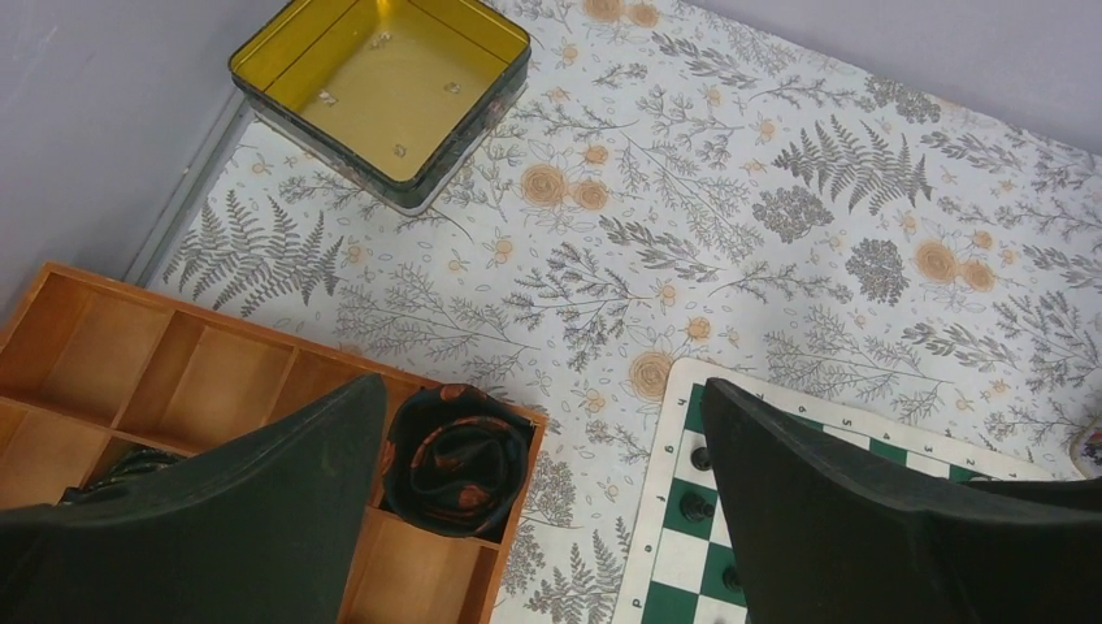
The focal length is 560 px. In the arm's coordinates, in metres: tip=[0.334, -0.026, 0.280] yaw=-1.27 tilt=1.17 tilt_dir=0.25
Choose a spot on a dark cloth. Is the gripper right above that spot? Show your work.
Dark cloth: pixel (452, 467)
Where the gripper would land: (507, 444)
Gap right in the image ≈ -0.034 m
Gap up in the image ≈ -0.015 m
Image right, in the arm's axes = (cos(yaw), sin(yaw)) = (cos(-1.27), sin(-1.27)) = (0.296, -0.955)
Image up, in the arm's axes = (-sin(yaw), cos(yaw)) = (0.955, 0.296)
Move = gap right * image right + gap up * image up = -0.034 * (0.296, -0.955) + (-0.015) * (0.955, 0.296) = (-0.024, 0.028) m
Target = tip + move = (0.334, -0.026) + (-0.024, 0.028) = (0.310, 0.002) m
Distance to move = sqrt((-0.024)^2 + 0.028^2) = 0.037 m
Lined up (within 0.02 m)? 0.037 >= 0.02, so no
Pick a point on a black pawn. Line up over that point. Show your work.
Black pawn: pixel (698, 510)
Where the gripper would land: (507, 444)
Gap right in the image ≈ 0.144 m
Gap up in the image ≈ -0.043 m
Image right, in the arm's axes = (cos(yaw), sin(yaw)) = (cos(-1.27), sin(-1.27)) = (0.296, -0.955)
Image up, in the arm's axes = (-sin(yaw), cos(yaw)) = (0.955, 0.296)
Move = gap right * image right + gap up * image up = 0.144 * (0.296, -0.955) + (-0.043) * (0.955, 0.296) = (0.002, -0.150) m
Target = tip + move = (0.334, -0.026) + (0.002, -0.150) = (0.336, -0.176) m
Distance to move = sqrt(0.002^2 + (-0.150)^2) = 0.150 m
Lined up to begin with (within 0.02 m)? 0.150 >= 0.02, so no
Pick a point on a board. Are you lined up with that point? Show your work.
Board: pixel (675, 592)
Where the gripper would land: (507, 444)
Gap right in the image ≈ 0.124 m
Gap up in the image ≈ -0.098 m
Image right, in the arm's axes = (cos(yaw), sin(yaw)) = (cos(-1.27), sin(-1.27)) = (0.296, -0.955)
Image up, in the arm's axes = (-sin(yaw), cos(yaw)) = (0.955, 0.296)
Move = gap right * image right + gap up * image up = 0.124 * (0.296, -0.955) + (-0.098) * (0.955, 0.296) = (-0.057, -0.147) m
Target = tip + move = (0.334, -0.026) + (-0.057, -0.147) = (0.277, -0.173) m
Distance to move = sqrt((-0.057)^2 + (-0.147)^2) = 0.158 m
Lined up (within 0.02 m)? 0.158 >= 0.02, so no
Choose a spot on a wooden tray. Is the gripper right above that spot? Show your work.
Wooden tray: pixel (112, 350)
Where the gripper would land: (507, 444)
Gap right in the image ≈ -0.279 m
Gap up in the image ≈ 0.063 m
Image right, in the arm's axes = (cos(yaw), sin(yaw)) = (cos(-1.27), sin(-1.27)) = (0.296, -0.955)
Image up, in the arm's axes = (-sin(yaw), cos(yaw)) = (0.955, 0.296)
Move = gap right * image right + gap up * image up = -0.279 * (0.296, -0.955) + 0.063 * (0.955, 0.296) = (-0.022, 0.285) m
Target = tip + move = (0.334, -0.026) + (-0.022, 0.285) = (0.312, 0.259) m
Distance to move = sqrt((-0.022)^2 + 0.285^2) = 0.286 m
Lined up (within 0.02 m)? 0.286 >= 0.02, so no
